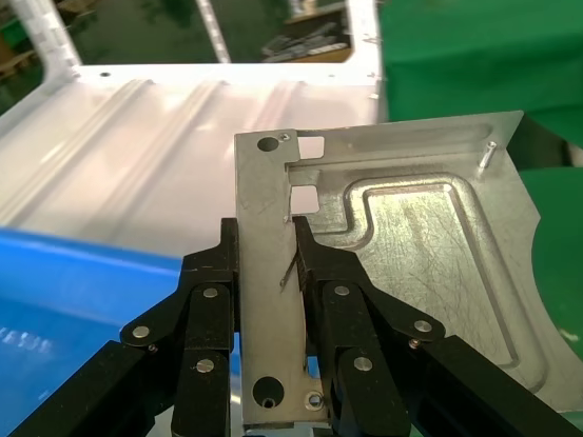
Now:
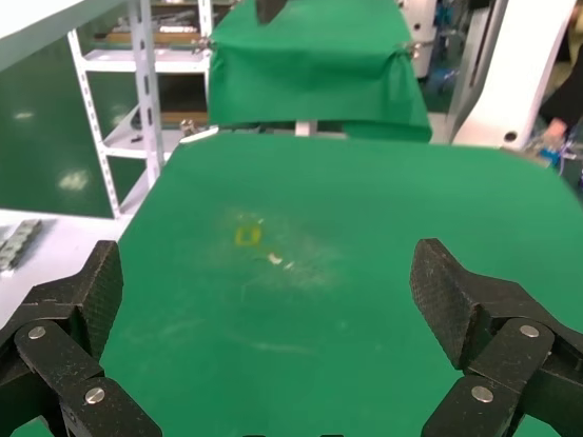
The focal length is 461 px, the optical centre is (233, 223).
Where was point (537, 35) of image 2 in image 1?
out of view
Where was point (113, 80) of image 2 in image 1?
hidden
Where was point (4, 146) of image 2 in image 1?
hidden
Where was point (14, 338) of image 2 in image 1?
on the gripper
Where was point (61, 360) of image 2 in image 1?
on the gripper
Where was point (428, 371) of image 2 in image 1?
out of view
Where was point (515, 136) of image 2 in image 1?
out of view
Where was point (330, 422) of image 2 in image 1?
out of view
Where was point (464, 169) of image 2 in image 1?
out of view
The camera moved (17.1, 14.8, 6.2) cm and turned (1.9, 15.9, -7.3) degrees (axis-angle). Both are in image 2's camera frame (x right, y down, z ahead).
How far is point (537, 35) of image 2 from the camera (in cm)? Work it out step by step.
Same point in image 1: out of view, so can't triangulate
Depth by eye ≈ 189.1 cm
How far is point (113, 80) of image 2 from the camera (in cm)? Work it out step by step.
Same point in image 1: hidden, so can't triangulate
Depth by eye ≈ 370.4 cm
